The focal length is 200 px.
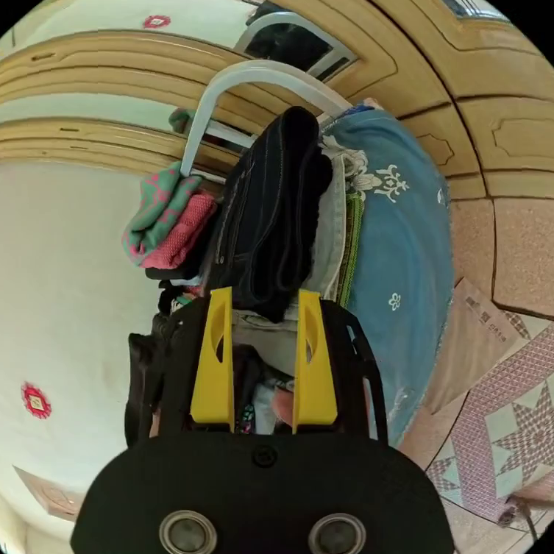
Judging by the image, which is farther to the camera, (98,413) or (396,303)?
(98,413)

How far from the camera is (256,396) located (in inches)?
7.01

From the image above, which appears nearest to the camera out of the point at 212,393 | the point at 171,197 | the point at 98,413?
the point at 212,393

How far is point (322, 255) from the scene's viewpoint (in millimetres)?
210

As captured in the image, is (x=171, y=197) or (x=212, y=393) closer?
(x=212, y=393)

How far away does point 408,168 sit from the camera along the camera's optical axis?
0.194 m

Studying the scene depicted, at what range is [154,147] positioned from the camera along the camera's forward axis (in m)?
0.472

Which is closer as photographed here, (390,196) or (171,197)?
(390,196)

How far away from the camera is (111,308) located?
69.8 centimetres

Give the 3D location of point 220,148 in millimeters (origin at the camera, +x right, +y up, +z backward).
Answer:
(-160, 377, -524)

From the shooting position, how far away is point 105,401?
26.01 inches

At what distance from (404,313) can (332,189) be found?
159 mm

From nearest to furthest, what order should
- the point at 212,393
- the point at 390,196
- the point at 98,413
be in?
the point at 212,393 → the point at 390,196 → the point at 98,413

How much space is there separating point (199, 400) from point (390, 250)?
0.703 ft

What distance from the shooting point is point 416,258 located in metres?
0.198

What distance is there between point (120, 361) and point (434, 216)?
1148 mm

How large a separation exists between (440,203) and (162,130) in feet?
2.133

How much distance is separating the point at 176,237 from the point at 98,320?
0.627 m

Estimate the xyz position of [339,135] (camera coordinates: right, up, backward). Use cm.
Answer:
(9.0, 20.3, -24.8)

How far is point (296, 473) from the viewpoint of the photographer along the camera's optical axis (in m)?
0.036

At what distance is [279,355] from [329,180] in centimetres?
20.3

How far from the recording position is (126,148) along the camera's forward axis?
1.495 ft

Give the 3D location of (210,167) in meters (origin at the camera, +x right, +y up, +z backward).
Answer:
(-0.205, 0.348, -0.576)
